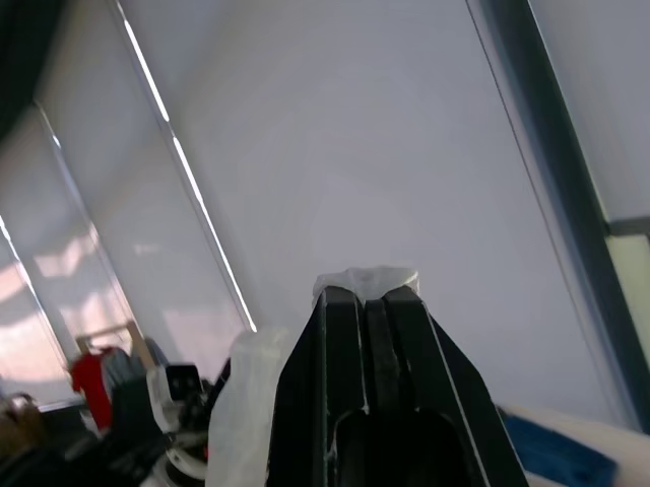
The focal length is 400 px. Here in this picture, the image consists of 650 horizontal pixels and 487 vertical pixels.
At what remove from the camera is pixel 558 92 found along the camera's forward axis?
0.60m

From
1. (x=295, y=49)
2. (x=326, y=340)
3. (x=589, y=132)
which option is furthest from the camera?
(x=295, y=49)

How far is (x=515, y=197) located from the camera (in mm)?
671

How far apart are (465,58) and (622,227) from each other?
0.37 metres

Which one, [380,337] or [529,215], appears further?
[529,215]

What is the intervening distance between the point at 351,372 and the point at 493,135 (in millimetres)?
695

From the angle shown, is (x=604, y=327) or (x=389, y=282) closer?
(x=389, y=282)

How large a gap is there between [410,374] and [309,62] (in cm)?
89.0

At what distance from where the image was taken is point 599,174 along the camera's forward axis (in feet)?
2.03

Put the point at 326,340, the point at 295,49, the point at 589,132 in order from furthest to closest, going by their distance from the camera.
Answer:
the point at 295,49 → the point at 589,132 → the point at 326,340

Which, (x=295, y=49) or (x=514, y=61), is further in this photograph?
(x=295, y=49)

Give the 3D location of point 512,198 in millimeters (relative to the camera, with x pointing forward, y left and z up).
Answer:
(674, -325, 76)

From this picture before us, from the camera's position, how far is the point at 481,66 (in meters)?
0.65

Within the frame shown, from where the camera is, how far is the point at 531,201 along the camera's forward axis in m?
0.66

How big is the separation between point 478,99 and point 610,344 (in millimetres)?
450

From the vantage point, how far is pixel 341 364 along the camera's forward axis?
0.07 m

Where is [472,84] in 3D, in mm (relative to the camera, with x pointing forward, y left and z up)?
(664, -255, 265)

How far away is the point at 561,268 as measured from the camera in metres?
0.66

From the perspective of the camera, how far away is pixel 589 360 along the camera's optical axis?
658 mm

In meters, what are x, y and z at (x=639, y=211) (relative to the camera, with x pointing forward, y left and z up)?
(0.600, -0.484, 0.048)

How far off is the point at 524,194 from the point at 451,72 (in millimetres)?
241

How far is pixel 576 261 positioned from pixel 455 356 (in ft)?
2.29

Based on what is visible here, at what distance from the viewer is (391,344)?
0.239ft
